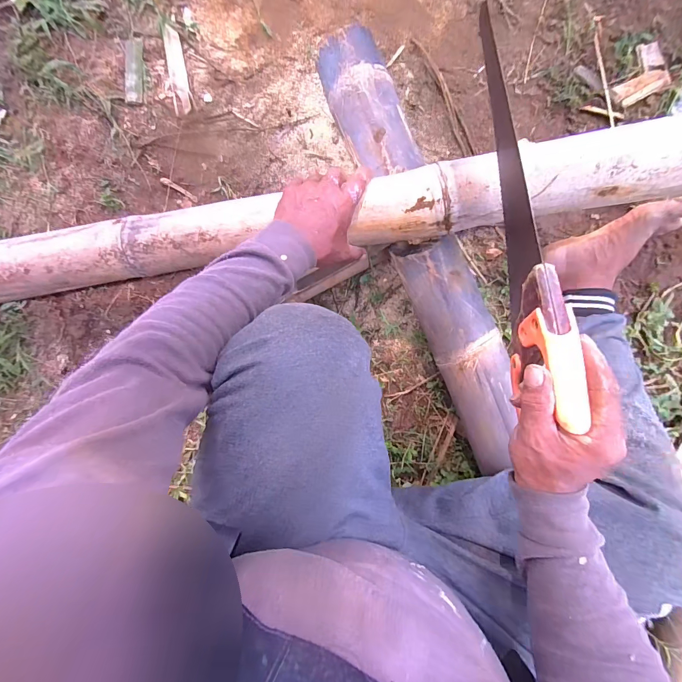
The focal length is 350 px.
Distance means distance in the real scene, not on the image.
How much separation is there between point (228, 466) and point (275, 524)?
66 mm

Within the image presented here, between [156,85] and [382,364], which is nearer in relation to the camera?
[382,364]

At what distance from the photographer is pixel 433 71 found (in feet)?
2.15

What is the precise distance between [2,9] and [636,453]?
4.896ft

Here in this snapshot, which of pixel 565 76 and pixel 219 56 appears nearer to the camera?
pixel 565 76

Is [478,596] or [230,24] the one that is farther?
[230,24]

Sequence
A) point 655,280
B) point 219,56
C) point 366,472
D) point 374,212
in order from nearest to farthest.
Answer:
point 366,472 < point 374,212 < point 655,280 < point 219,56

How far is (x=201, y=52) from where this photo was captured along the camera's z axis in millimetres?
728

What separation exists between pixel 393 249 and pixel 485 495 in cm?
36.5

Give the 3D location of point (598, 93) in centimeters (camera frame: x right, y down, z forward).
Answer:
(44.8, -43.0, 60.4)

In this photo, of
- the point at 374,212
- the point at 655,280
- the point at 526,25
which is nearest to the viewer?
the point at 374,212

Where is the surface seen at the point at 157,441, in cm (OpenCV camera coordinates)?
(-12.3, 6.7, 23.2)

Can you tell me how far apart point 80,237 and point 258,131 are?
15.59 inches

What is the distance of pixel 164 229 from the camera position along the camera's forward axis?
1.569 ft

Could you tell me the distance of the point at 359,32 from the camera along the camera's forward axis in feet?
1.69

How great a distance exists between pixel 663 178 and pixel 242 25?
0.82 meters

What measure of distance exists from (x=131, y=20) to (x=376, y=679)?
45.07 inches

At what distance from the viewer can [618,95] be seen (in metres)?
0.61

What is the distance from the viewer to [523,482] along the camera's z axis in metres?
0.31

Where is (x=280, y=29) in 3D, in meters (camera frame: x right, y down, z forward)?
(-0.123, -0.637, 0.711)

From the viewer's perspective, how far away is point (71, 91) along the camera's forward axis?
2.415ft

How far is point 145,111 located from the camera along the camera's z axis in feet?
2.40

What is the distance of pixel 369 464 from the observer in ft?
1.15
